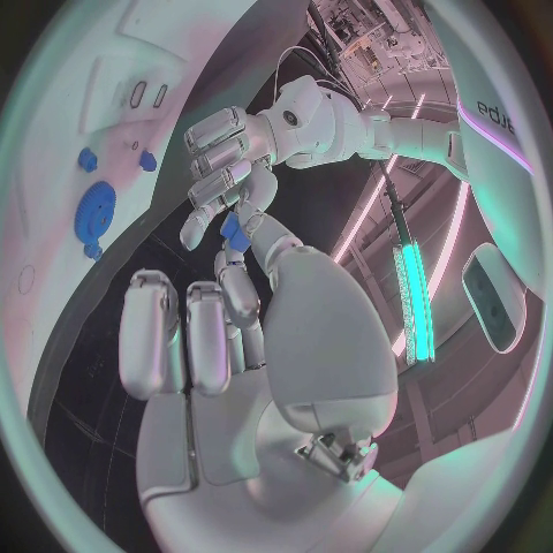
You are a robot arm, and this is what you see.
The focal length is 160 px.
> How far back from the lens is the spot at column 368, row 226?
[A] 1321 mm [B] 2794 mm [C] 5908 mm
[B] 2794 mm
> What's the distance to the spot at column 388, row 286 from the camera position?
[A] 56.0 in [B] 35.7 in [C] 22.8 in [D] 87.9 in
[D] 87.9 in
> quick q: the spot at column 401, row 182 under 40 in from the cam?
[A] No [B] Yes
[A] No
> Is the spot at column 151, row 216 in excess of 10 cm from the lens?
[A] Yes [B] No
[A] Yes
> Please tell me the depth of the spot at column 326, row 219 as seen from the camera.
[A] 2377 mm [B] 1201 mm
[B] 1201 mm
